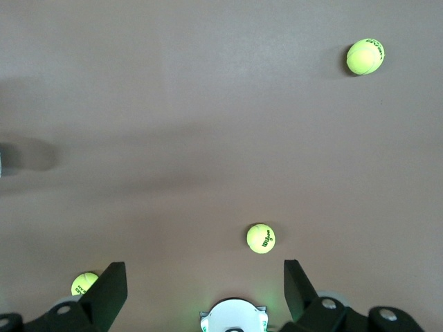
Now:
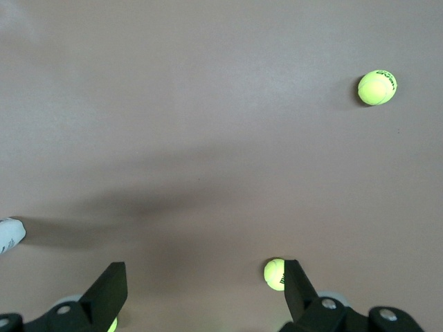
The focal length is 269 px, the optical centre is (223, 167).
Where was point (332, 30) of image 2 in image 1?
out of view
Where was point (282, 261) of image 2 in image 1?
[264, 226]
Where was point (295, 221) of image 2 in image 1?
[279, 188]
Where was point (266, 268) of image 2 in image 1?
[248, 232]
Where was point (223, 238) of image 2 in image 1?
[208, 204]
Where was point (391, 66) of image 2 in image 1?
[380, 34]
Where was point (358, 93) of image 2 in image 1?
[347, 62]
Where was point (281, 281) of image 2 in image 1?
[263, 245]
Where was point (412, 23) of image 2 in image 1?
out of view
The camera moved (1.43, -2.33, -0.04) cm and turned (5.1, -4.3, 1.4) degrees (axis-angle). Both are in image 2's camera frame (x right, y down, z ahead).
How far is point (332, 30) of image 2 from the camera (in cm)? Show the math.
In image 1: out of view, so can't triangulate
Depth by eye ≈ 54.1 cm
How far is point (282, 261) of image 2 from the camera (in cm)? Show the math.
In image 1: (264, 226)
Lens distortion: small
Without the rotation = (264, 226) rotated by (-5.1, 4.3, -1.4) degrees = (288, 251)
Shift in y = 251 − 261 = -10 px
Pixels from centre = 251 − 167 = 84 px
Depth = (focal length × move down − pixels from centre × move ahead) ÷ shift = (269 × (-2.33) − 84 × (-0.04)) ÷ (-10) = (-626.77 − (-3.36)) ÷ (-10) = -623.41 ÷ (-10) = 62.3 cm
